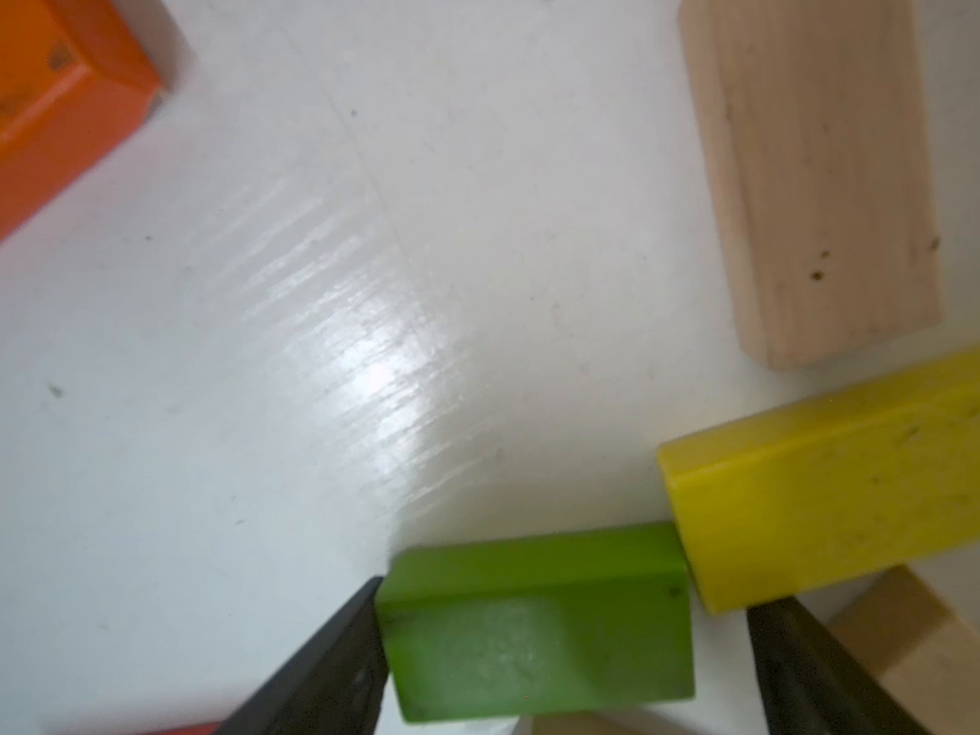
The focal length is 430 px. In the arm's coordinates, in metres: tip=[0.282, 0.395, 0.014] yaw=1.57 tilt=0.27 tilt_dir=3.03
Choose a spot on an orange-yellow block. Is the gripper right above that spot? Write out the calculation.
Orange-yellow block: pixel (45, 82)
Going straight down, the gripper lands at: (558, 606)
Gap right in the picture: about -0.075 m
Gap up in the picture: about 0.092 m
Picture right, in the arm's axes = (cos(yaw), sin(yaw)) = (cos(1.57), sin(1.57)) = (0.001, 1.000)
Picture up, in the arm's axes = (-sin(yaw), cos(yaw)) = (-1.000, 0.001)
Move = gap right * picture right + gap up * picture up = -0.075 * (0.001, 1.000) + 0.092 * (-1.000, 0.001) = (-0.092, -0.075) m
Target = tip + move = (0.282, 0.395) + (-0.092, -0.075) = (0.190, 0.320) m
Length of the move = sqrt((-0.092)^2 + (-0.075)^2) = 0.119 m
Lined up (within 0.02 m)? 0.119 >= 0.02, so no
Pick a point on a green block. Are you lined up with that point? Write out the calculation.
Green block: pixel (539, 624)
Going straight down, the gripper lands at: (558, 606)
Gap right in the picture: about -0.004 m
Gap up in the picture: about 0.005 m (measured parallel to the ground, though from here the point appears below the landing spot)
Picture right, in the arm's axes = (cos(yaw), sin(yaw)) = (cos(1.57), sin(1.57)) = (0.001, 1.000)
Picture up, in the arm's axes = (-sin(yaw), cos(yaw)) = (-1.000, 0.001)
Move = gap right * picture right + gap up * picture up = -0.004 * (0.001, 1.000) + 0.005 * (-1.000, 0.001) = (-0.005, -0.004) m
Target = tip + move = (0.282, 0.395) + (-0.005, -0.004) = (0.277, 0.391) m
Length of the move = sqrt((-0.005)^2 + (-0.004)^2) = 0.006 m
Lined up (within 0.02 m)? 0.006 < 0.02, so yes
